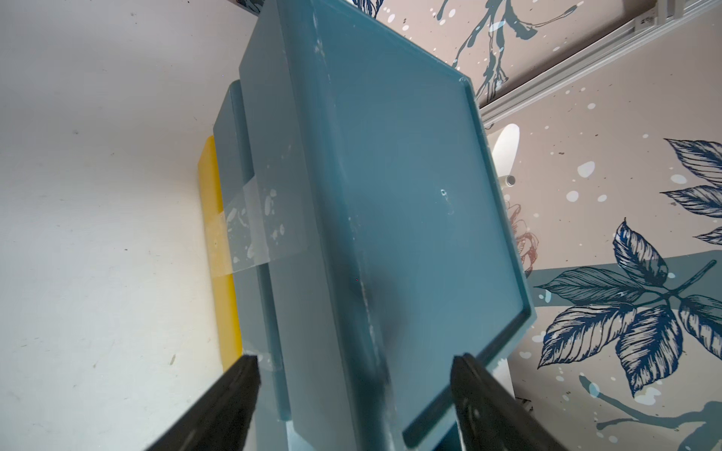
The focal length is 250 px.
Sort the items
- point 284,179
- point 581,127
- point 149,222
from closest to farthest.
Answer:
1. point 284,179
2. point 149,222
3. point 581,127

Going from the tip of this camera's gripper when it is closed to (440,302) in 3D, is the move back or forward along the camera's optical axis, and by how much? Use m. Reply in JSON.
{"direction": "forward", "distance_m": 0.040}

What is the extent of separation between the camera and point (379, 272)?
109mm

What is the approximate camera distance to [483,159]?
22.1cm

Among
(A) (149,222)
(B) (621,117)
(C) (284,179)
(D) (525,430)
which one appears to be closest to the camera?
(D) (525,430)

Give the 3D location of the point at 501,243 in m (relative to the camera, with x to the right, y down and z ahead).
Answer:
(0.118, 0.017, 0.206)

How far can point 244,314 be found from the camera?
18.1 cm

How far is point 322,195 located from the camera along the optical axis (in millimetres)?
102

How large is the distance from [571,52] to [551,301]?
569 millimetres

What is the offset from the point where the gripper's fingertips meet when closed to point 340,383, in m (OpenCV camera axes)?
(-0.006, 0.008, 0.003)

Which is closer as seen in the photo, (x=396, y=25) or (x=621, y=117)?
(x=396, y=25)

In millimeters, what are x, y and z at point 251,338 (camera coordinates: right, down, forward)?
(-71, 75, 172)

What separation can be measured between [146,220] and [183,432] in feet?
0.810

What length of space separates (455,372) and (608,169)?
2.358 feet

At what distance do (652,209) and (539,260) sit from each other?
0.223m

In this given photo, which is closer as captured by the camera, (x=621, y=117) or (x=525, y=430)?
(x=525, y=430)

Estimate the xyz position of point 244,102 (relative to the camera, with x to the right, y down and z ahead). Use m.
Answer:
(-0.068, -0.067, 0.153)

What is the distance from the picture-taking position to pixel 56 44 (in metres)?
0.230

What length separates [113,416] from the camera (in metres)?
0.202

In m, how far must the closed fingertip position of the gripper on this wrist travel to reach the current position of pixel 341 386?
0.011

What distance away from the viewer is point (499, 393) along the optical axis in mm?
72

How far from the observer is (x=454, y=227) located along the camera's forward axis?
163mm

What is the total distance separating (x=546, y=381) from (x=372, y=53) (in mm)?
829

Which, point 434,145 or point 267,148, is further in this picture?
point 434,145

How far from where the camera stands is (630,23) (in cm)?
51.9

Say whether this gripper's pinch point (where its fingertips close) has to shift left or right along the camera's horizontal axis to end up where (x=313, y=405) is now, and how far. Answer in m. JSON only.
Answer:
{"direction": "left", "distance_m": 0.020}

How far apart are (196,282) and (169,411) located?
0.104m
